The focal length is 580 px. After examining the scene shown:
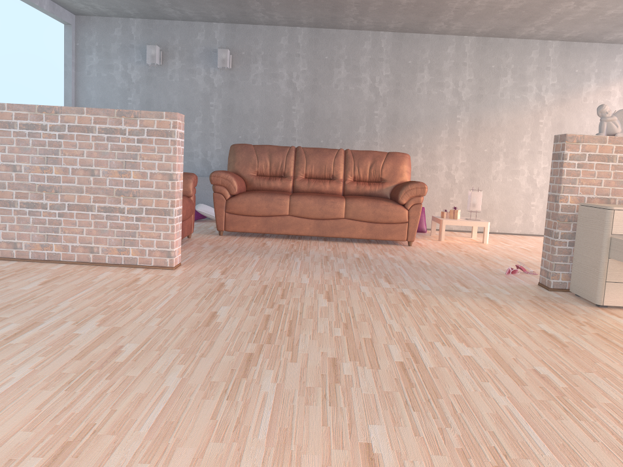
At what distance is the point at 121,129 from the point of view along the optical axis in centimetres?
385

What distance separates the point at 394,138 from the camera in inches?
293

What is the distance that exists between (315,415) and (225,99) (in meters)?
6.17

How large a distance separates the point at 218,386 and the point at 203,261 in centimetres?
245

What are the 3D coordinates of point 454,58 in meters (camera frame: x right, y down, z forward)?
(1.79, -2.21, 7.31)

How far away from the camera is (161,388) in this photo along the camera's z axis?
6.29ft

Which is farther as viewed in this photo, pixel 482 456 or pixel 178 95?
pixel 178 95

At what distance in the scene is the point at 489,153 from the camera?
24.4ft

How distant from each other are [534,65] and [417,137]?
170 cm

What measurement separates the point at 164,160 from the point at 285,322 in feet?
5.41

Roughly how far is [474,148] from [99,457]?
674 centimetres

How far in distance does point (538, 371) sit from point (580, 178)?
201 cm

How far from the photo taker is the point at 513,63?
730 centimetres

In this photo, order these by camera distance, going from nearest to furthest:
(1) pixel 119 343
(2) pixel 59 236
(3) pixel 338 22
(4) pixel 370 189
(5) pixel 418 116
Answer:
(1) pixel 119 343
(2) pixel 59 236
(4) pixel 370 189
(3) pixel 338 22
(5) pixel 418 116

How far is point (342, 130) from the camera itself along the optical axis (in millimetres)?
7432

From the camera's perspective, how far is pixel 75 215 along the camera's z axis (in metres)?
3.92

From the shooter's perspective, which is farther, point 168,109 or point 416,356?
point 168,109

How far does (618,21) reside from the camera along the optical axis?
623 cm

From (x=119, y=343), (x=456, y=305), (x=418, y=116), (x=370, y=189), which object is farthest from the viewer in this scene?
(x=418, y=116)

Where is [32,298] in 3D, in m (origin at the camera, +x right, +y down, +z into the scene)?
(-1.44, 0.33, 2.99)

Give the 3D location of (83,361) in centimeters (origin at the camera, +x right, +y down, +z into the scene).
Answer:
(-84, 47, 213)

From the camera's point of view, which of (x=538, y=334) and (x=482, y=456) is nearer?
(x=482, y=456)

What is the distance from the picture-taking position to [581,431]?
176 cm
